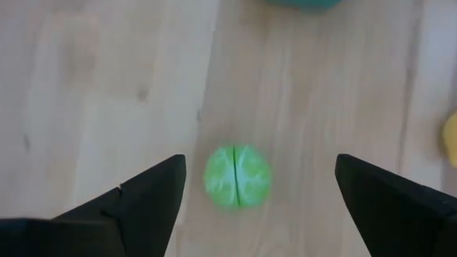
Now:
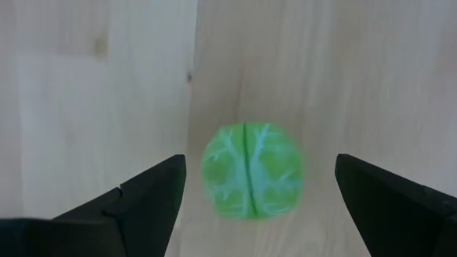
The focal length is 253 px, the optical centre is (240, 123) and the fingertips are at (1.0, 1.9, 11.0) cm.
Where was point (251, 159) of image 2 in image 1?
[237, 165]
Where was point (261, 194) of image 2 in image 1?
[243, 187]
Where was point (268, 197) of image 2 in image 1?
[248, 190]
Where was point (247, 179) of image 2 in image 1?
[234, 177]
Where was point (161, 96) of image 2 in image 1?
[179, 129]
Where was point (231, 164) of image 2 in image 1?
[225, 167]
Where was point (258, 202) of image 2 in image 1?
[241, 193]
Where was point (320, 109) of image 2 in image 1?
[283, 141]
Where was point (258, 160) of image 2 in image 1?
[241, 166]
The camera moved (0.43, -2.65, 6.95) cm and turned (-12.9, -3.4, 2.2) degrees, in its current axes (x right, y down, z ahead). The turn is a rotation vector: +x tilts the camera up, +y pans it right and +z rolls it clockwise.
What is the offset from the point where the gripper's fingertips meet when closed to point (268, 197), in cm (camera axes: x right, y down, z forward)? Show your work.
Match in image 1: (248, 190)
Lens distortion: small
With the camera's turn undone = (248, 190) rotated by (12.9, 3.4, -2.2) degrees = (264, 131)
Shift in y = 131 - 197 = -66 px
Pixels from centre = 131 - 123 = 8 px
Depth = (focal length * move down - pixels from centre * move ahead) / shift = (253 * (-2.65) - 8 * 6.95) / (-66) = (-670.45 - 55.6) / (-66) = -726.05 / (-66) = 11.0 cm
Right of the camera = (x - centre x) * depth / focal length = (268 - 240) * 11.0 / 253 = 1.2 cm
Down from the camera = (y - centre y) * depth / focal length = (197 - 123) * 11.0 / 253 = 3.2 cm
From the fingertips = (right, down, depth) - fingertips = (1.2, 3.2, 11.0) - (1.0, 1.9, 11.0) = (0.2, 1.3, 0.0) cm
If I closed now, would that point be between the fingertips? maybe
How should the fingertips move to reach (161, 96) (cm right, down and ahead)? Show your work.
Match in image 1: (179, 129)
Lens distortion: small
With the camera's turn undone = (179, 129) rotated by (12.9, 3.4, -2.2) degrees = (193, 74)
Shift in x = 193 - 161 = 32 px
Pixels from centre = 193 - 240 = -47 px
Depth = (focal length * move right - pixels from centre * move ahead) / shift = (253 * 0.43 - (-47) * 6.95) / 32 = (108.79 - (-326.65)) / 32 = 435.44 / 32 = 13.6 cm
Right of the camera = (x - centre x) * depth / focal length = (161 - 240) * 13.6 / 253 = -4.2 cm
Down from the camera = (y - centre y) * depth / focal length = (96 - 123) * 13.6 / 253 = -1.5 cm
From the fingertips = (right, down, depth) - fingertips = (-4.2, -1.5, 13.6) - (1.0, 1.9, 11.0) = (-5.2, -3.4, 2.6) cm
If I closed now, would that point be between the fingertips? no
